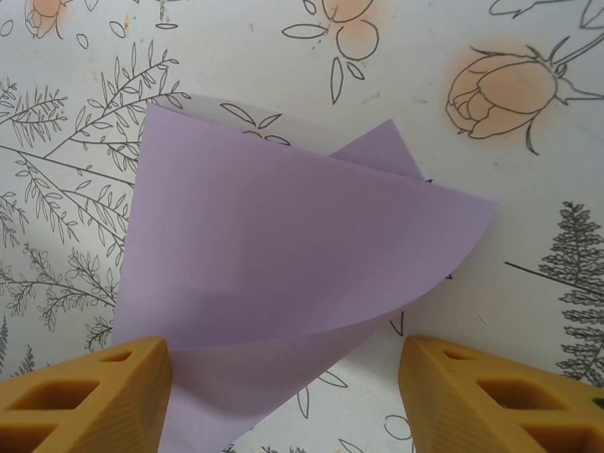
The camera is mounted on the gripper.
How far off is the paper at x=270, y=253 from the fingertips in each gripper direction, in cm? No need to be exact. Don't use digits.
zero centimetres to the left, two centimetres up, two centimetres forward

